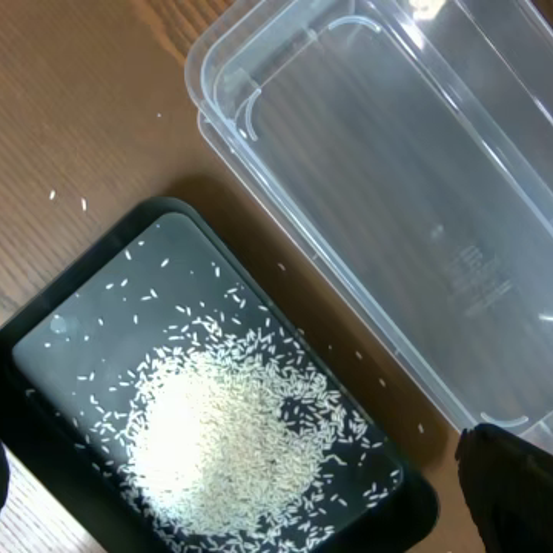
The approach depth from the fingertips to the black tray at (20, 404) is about 20.0 centimeters.
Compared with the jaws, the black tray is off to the left.
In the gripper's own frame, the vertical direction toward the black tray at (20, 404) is down.
